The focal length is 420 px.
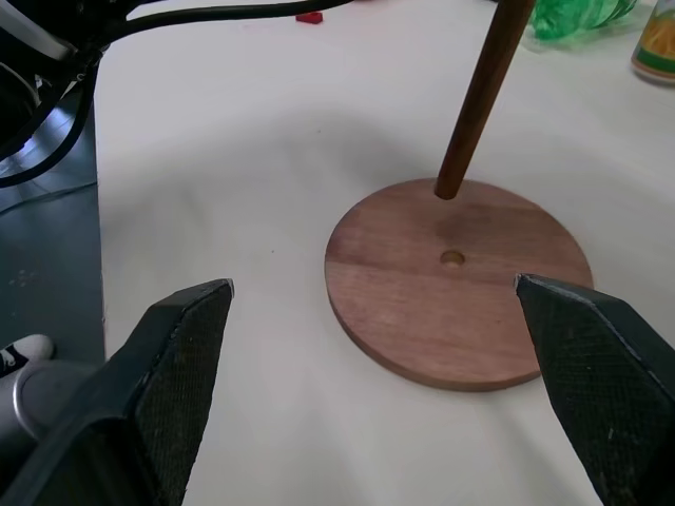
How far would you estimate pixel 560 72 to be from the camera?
370mm

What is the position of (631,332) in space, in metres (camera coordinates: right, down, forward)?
(0.048, 0.013, 0.066)

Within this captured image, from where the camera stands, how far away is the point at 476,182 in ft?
0.854

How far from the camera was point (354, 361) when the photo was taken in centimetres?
20.0

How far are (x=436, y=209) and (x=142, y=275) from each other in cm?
18.0

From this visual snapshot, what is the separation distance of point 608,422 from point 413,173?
0.780ft

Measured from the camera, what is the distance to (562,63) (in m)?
0.379

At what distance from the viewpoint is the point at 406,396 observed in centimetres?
18.7

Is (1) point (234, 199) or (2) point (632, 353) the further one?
(1) point (234, 199)

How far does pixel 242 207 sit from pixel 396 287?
0.410ft

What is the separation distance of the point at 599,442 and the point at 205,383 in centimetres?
7.2

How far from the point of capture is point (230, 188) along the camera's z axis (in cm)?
29.6

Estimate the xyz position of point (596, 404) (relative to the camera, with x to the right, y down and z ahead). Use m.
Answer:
(0.045, 0.026, 0.071)

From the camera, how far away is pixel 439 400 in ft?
0.604

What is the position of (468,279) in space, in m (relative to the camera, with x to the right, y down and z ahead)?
(0.069, 0.014, 0.213)

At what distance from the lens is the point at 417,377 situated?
0.187 metres

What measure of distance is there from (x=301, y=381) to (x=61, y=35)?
201 mm

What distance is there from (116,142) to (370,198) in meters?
0.236

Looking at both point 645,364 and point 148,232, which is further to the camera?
point 148,232

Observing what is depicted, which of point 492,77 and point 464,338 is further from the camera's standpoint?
point 464,338

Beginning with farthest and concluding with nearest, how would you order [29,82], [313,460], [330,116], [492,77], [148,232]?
[330,116], [148,232], [29,82], [313,460], [492,77]

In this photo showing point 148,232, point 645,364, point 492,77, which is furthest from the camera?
point 148,232

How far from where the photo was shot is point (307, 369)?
0.199m
